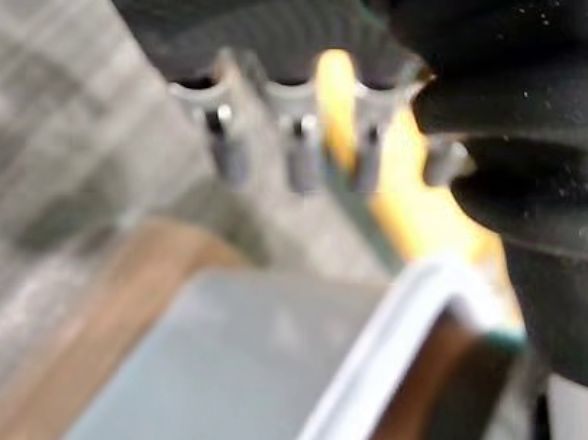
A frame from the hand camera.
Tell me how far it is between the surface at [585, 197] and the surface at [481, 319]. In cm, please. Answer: 22.7 cm.
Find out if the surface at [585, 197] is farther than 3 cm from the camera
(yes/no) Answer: Yes.
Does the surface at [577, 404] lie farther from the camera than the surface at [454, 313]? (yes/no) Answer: No.
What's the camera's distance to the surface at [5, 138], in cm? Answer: 50.2 cm.
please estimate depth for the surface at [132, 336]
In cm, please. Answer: 43.4 cm.
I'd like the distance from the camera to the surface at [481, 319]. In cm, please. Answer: 25.3 cm.
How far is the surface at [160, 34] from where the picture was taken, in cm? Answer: 8.7 cm.
